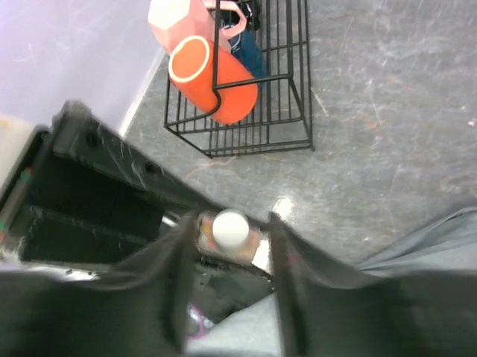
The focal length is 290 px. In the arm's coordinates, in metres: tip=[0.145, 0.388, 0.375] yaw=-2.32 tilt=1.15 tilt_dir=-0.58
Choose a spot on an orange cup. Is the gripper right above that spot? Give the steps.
Orange cup: pixel (203, 86)
Going straight down, the gripper lands at: (233, 219)
Gap right in the image ≈ -0.085 m
Gap up in the image ≈ 0.167 m
Image right, in the arm's axes = (cos(yaw), sin(yaw)) = (cos(-2.32), sin(-2.32)) = (-0.681, -0.732)
Image up, in the arm's axes = (-sin(yaw), cos(yaw)) = (0.732, -0.681)
Move = gap right × image right + gap up × image up = -0.085 × (-0.681, -0.732) + 0.167 × (0.732, -0.681) = (0.180, -0.052) m
Goal = tip + move = (0.145, 0.388) + (0.180, -0.052) = (0.325, 0.336) m
Length of the move = √(0.180² + (-0.052)²) = 0.187 m
Lined up (within 0.02 m)? 0.187 ≥ 0.02, so no
